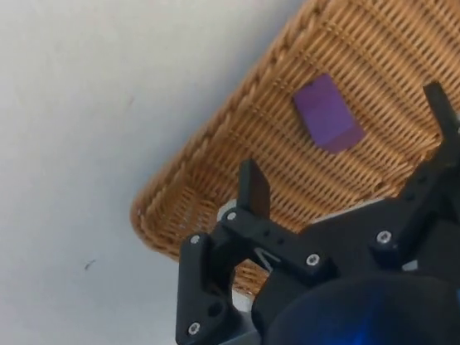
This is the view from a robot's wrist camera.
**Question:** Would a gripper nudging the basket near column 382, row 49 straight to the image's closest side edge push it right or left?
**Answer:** right

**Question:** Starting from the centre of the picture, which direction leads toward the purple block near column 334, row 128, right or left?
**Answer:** right

